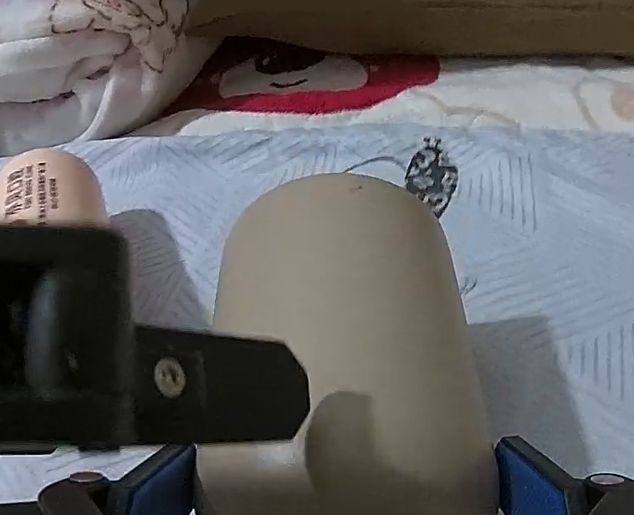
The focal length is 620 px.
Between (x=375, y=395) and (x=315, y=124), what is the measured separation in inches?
11.17

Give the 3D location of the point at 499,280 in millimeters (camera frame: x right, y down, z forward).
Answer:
(73, 9, 243)

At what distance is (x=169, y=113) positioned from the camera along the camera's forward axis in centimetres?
42.6

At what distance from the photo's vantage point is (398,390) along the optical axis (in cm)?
11.8

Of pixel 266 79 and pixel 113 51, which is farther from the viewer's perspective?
pixel 266 79

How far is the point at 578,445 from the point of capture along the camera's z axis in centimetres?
18.3

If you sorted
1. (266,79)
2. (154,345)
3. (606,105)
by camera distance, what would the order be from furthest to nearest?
(266,79)
(606,105)
(154,345)

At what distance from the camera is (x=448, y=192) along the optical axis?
290mm

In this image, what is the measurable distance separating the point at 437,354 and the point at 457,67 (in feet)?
1.122

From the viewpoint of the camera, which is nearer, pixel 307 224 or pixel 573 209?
pixel 307 224

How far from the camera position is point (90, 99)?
1.219 feet

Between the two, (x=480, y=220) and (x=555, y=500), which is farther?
(x=480, y=220)

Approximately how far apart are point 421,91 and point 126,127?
0.636ft

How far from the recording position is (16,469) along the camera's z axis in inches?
8.31

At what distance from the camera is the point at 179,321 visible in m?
0.255

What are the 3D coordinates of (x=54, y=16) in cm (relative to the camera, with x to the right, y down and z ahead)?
(-16.1, -15.0, 34.0)

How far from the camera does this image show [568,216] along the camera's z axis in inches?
10.36

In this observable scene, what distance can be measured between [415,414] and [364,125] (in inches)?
9.67

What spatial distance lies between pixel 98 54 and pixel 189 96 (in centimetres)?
9.6

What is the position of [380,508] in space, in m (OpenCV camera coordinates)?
(0.011, 0.046, 0.108)

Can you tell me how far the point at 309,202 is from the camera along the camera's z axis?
0.153 m

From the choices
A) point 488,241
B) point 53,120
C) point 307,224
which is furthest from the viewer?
point 53,120

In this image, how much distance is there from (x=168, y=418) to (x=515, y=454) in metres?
0.077
